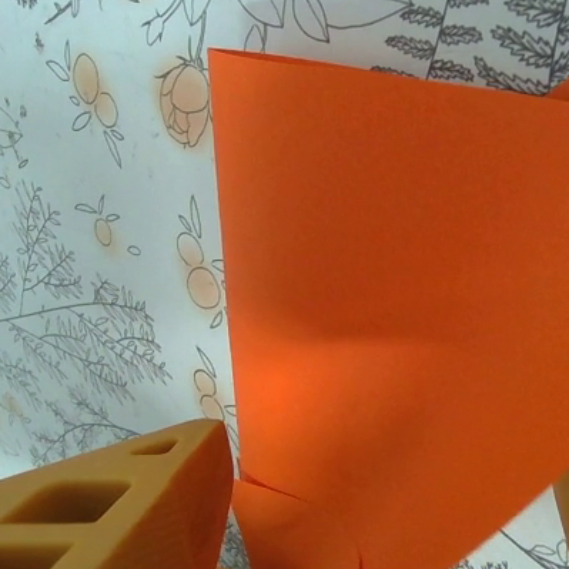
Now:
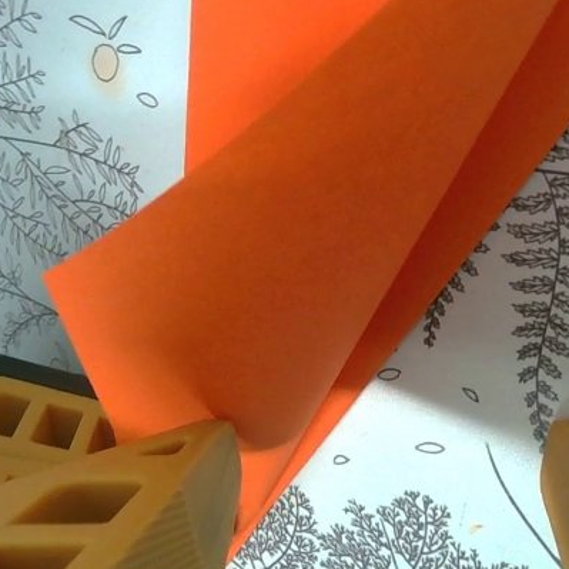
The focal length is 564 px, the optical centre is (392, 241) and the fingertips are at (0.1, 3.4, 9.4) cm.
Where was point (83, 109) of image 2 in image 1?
[101, 269]
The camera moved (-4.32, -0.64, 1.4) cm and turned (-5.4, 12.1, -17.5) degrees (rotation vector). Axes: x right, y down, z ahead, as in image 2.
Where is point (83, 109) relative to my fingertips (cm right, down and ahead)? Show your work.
Same point in image 1: (101, 269)
Lens distortion: small
Without the rotation = (101, 269) rotated by (5.4, -12.1, 17.5) degrees = (-58, 94)
Parallax in x = -58 - 83 = -141 px
Pixels from centre = -58 - 392 = -450 px
Depth = (focal length × move right - pixels from centre × move ahead) / parallax = (564 × (-4.32) - (-450) × 1.4) / (-141) = (-2436.48 - (-630)) / (-141) = -1806.48 / (-141) = 12.8 cm
Right of the camera = (x - centre x) × depth / focal length = (83 - 392) × 12.8 / 564 = -7.0 cm
Down from the camera = (y - centre y) × depth / focal length = (109 - 241) × 12.8 / 564 = -3.0 cm
From the fingertips = (right, down, depth) - fingertips = (-7.0, -3.0, 12.8) - (0.1, 3.4, 9.4) = (-7.1, -6.4, 3.4) cm
Between the fingers? no
